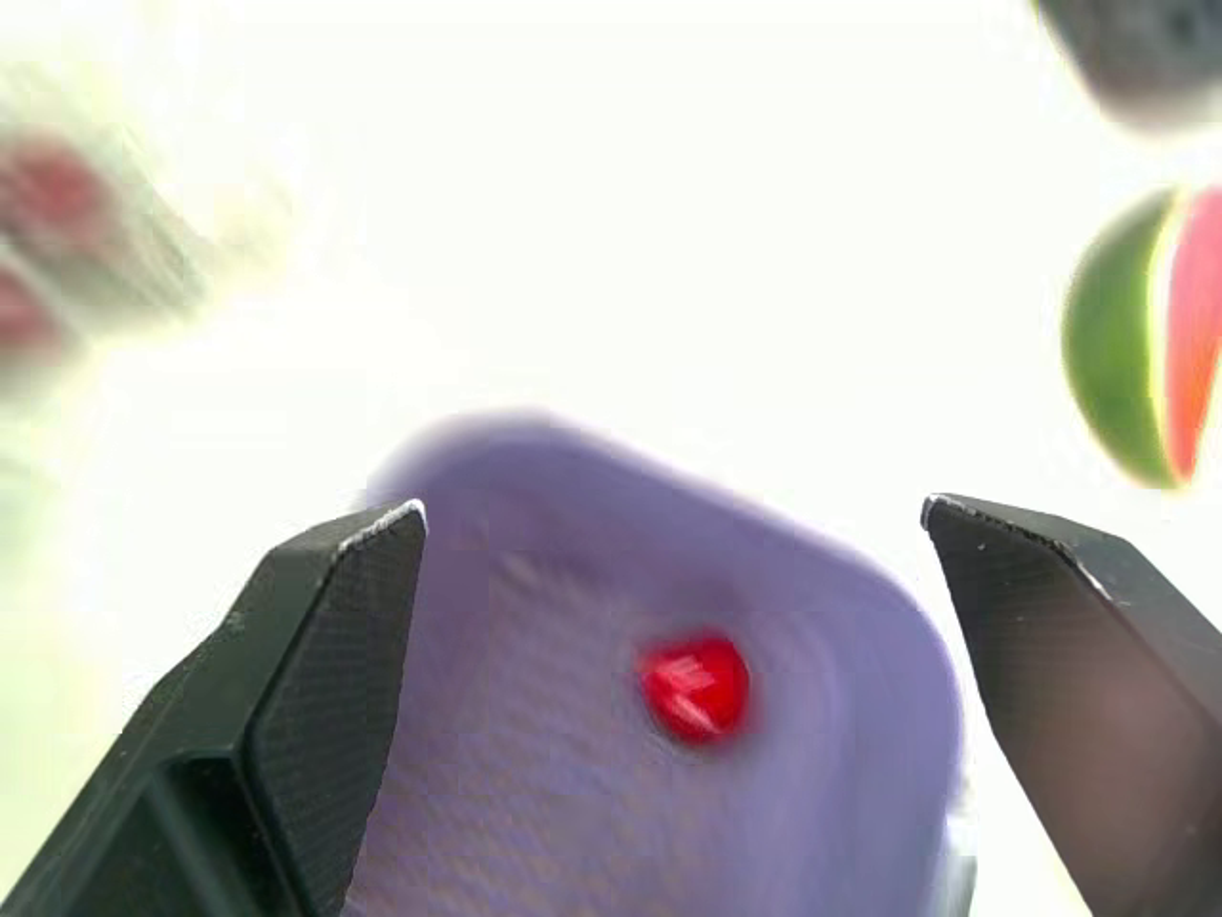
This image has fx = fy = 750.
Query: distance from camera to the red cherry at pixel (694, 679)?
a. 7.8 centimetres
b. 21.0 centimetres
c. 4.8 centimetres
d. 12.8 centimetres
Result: b.
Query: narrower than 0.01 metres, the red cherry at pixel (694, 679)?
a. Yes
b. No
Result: b.
